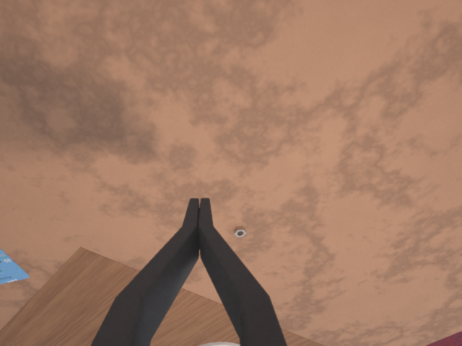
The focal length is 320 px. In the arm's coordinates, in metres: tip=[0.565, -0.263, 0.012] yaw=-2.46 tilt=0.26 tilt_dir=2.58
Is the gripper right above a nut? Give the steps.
Nut: at (240, 231)
Spot straight below the gripper: (193, 133)
Offset right in the image ≈ 0.037 m
Offset up in the image ≈ -0.112 m
Image right, in the arm's axes = (cos(yaw), sin(yaw)) = (cos(-2.46), sin(-2.46)) = (-0.777, -0.630)
Image up, in the arm's axes = (-sin(yaw), cos(yaw)) = (0.630, -0.777)
Move = offset right × image right + offset up × image up = 0.037 × (-0.777, -0.630) + (-0.112) × (0.630, -0.777) = (-0.099, 0.064) m
Goal = tip + move = (0.565, -0.263) + (-0.099, 0.064) = (0.466, -0.199) m
Distance to move = √((-0.099)² + 0.064²) = 0.118 m
Lined up (within 0.02 m)? 0.118 ≥ 0.02, so no
